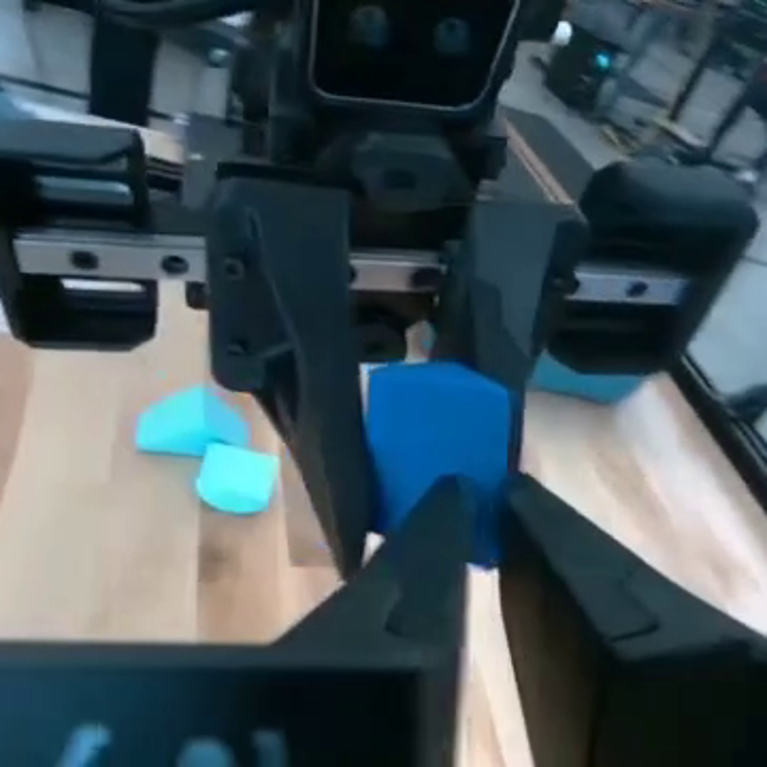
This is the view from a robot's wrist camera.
Input: In 'the light turquoise block @ (237, 478) is ___ the camera than the dark blue block @ (439, 414)', which phrase, farther from or closer to, would make the sentence wrong?
Output: closer to
Input: To pan the camera from the light turquoise block @ (237, 478) toward the dark blue block @ (439, 414), which way should it not turn, left or right?
Output: left
Input: Suppose another picture is butted against this photo's right edge. Is the light turquoise block @ (237, 478) nearer that shared border than the opposite edge?
Output: no
